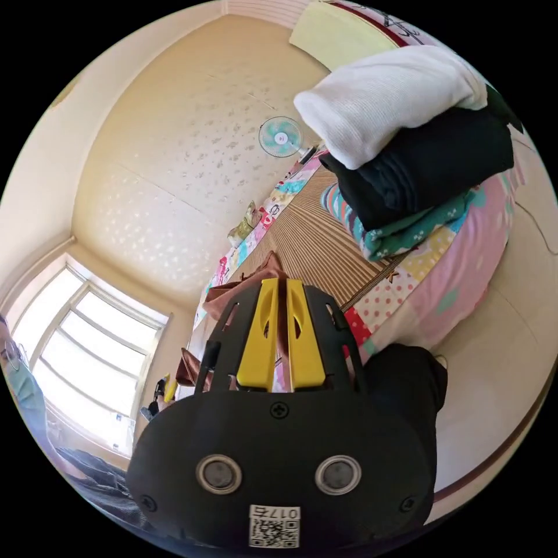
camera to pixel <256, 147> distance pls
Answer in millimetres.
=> Approx. 1184 millimetres
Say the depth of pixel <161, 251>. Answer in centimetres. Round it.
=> Approx. 162 centimetres
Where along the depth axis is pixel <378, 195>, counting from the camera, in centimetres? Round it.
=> Approx. 17 centimetres
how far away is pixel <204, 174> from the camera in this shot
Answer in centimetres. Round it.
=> Approx. 124 centimetres
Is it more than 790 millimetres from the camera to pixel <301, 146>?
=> Yep
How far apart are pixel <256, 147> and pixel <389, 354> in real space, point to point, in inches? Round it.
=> Approx. 67 inches
